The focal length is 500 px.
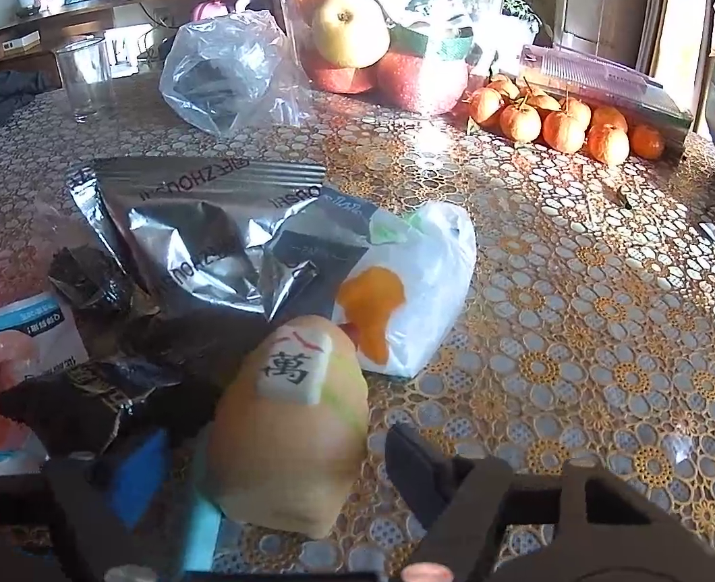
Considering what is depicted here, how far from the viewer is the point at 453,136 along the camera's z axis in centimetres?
40.1

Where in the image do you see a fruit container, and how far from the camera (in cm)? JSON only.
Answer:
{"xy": [379, 36], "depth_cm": 37.9}

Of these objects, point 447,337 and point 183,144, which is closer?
point 447,337

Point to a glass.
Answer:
[83,77]

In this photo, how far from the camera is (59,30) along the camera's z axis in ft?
5.03

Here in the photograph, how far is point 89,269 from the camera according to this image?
21.3 centimetres

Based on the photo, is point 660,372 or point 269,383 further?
point 660,372

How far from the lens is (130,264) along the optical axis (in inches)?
7.13

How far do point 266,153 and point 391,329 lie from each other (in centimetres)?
22.9

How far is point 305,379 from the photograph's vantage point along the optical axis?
14.2 centimetres

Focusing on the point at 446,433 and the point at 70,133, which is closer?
the point at 446,433

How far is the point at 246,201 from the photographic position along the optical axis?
0.18m

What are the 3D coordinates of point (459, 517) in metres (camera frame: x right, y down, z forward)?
(0.017, 0.035, 0.073)

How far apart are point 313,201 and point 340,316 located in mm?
46

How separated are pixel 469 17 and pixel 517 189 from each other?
173 millimetres

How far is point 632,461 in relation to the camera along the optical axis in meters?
0.18

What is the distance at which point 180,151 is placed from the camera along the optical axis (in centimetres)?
37.2

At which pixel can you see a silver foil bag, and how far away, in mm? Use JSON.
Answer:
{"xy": [191, 231], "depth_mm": 179}

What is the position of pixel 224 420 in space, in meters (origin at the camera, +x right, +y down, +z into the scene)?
(-0.039, 0.038, 0.142)

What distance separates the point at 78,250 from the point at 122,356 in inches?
3.37
